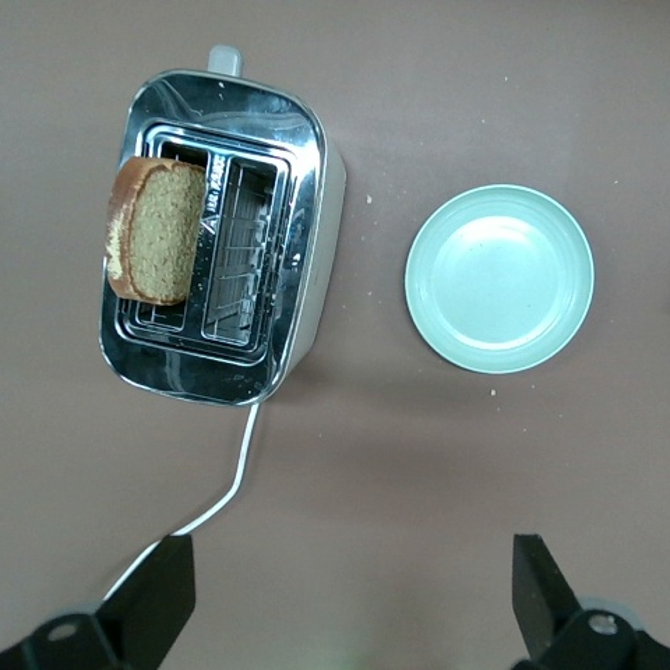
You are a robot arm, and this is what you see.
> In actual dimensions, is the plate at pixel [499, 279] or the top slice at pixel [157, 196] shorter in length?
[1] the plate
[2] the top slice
2
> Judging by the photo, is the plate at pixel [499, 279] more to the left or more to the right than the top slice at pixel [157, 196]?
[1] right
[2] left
1
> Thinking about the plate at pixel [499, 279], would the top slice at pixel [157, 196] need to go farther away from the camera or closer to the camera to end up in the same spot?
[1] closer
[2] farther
2
